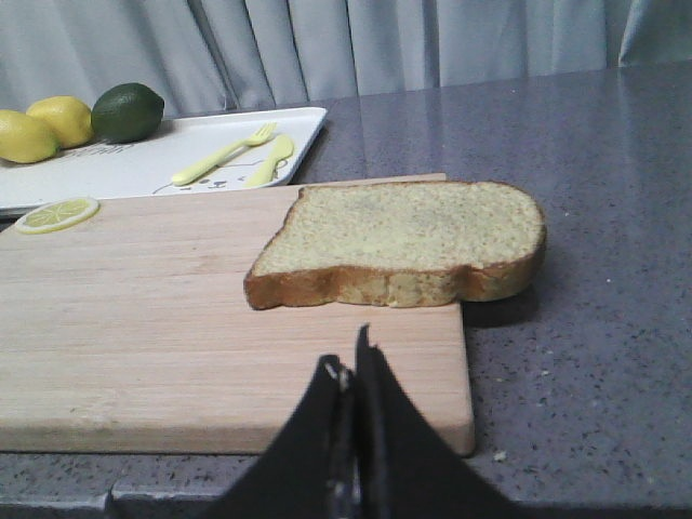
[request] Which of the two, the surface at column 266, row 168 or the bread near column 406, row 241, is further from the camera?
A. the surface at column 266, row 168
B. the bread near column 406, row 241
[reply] A
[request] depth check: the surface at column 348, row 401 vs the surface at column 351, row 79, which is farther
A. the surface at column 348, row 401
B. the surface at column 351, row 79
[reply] B
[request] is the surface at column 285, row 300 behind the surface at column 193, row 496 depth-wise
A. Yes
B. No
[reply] A
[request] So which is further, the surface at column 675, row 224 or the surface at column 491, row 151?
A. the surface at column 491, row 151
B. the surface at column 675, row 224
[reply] A
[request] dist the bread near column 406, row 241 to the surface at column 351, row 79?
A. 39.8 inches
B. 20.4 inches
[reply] B
